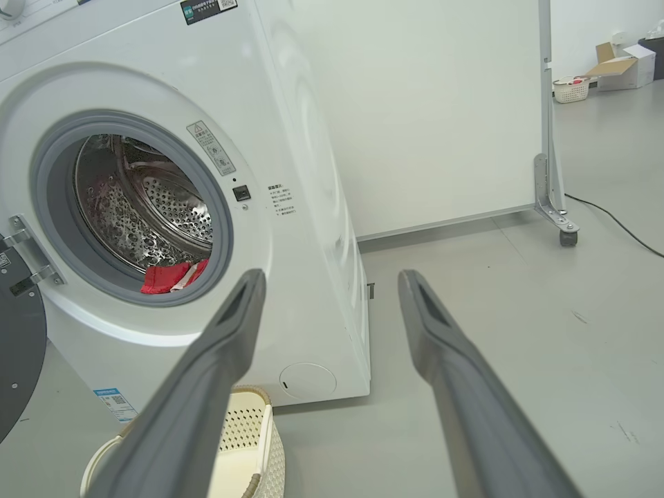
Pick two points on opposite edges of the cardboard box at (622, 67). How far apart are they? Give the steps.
Actual size ≈ 33.1 cm
Endpoints: (595, 66), (653, 70)
Apparent size = √((653 - 595)² + (70 - 66)²) = 58 px
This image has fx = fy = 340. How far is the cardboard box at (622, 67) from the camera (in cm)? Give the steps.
Distance from the camera = focal length × actual size / apparent size = 340 × 33.1 / 58 = 194.0 cm
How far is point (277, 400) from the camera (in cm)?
62.9
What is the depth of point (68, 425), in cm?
80.1
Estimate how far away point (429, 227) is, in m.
1.057
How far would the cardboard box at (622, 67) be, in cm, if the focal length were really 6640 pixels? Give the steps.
Distance from the camera = focal length × actual size / apparent size = 6640 × 33.1 / 58 = 3789.4 cm
